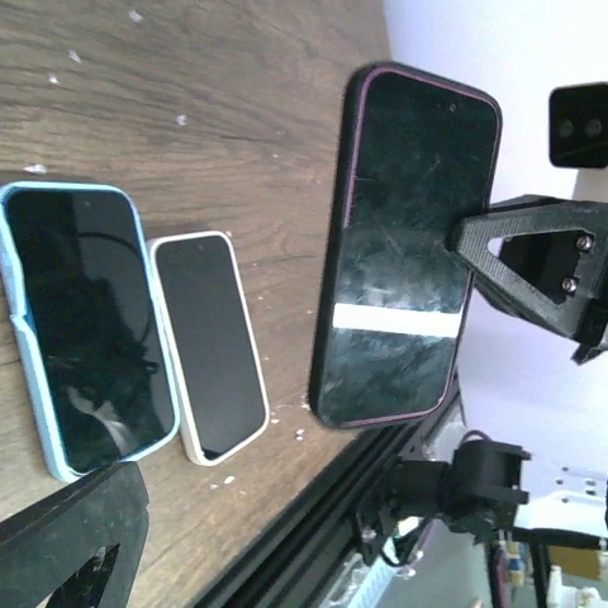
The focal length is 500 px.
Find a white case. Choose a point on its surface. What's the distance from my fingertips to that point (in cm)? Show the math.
Where the fingertips would meet: at (375, 489), depth ≈ 9.5 cm
White case: at (191, 442), depth ≈ 31.4 cm
Forward = object depth - fingertip depth = 31.4 - 9.5 = 21.9 cm
Right of the fingertips ≈ -11.5 cm
Down from the fingertips ≈ 5.1 cm
Total distance = sqrt(forward^2 + right^2 + down^2) = sqrt(21.9^2 + (-11.5)^2 + 5.1^2) = 25.3 cm
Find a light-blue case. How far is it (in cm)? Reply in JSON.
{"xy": [10, 269], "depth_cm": 22.7}
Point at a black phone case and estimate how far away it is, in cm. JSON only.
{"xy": [351, 113], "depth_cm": 18.1}
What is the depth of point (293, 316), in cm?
44.4
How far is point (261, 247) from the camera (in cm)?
41.3
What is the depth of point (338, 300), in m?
0.199
